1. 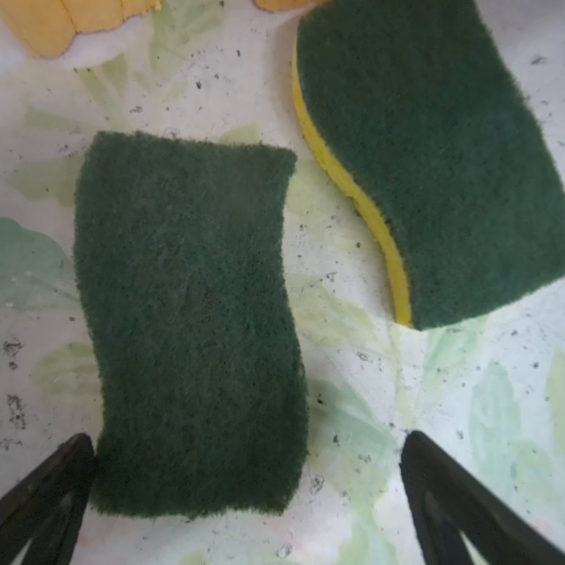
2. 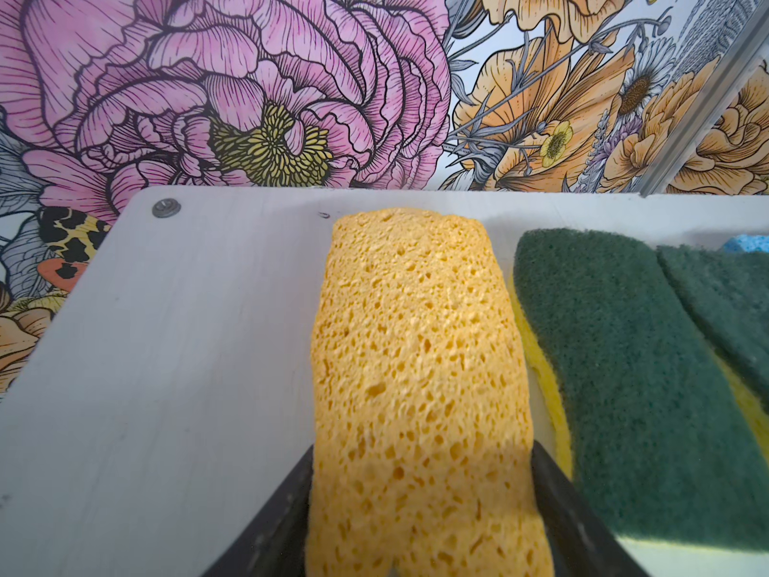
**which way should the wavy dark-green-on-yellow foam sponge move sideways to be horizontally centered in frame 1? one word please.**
Right

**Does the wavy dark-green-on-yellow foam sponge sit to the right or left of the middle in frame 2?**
Right

